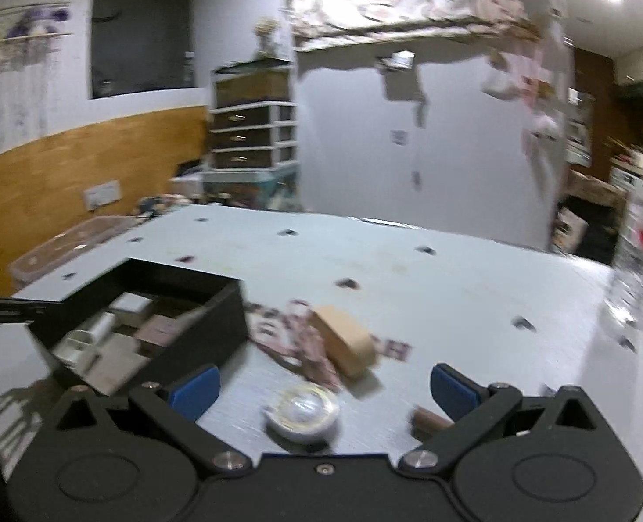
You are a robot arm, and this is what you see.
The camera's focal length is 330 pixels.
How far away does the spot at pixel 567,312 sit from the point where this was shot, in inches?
Relative to the camera, the spot at pixel 567,312 sits at a depth of 13.4 in.

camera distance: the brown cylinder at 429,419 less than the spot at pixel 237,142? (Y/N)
Y

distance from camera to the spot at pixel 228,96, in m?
The estimated depth of the spot at pixel 228,96 from the camera is 1.282 m.

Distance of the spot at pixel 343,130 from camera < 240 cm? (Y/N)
Y

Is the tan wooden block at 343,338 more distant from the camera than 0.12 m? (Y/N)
Y

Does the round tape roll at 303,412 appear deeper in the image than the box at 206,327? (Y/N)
N

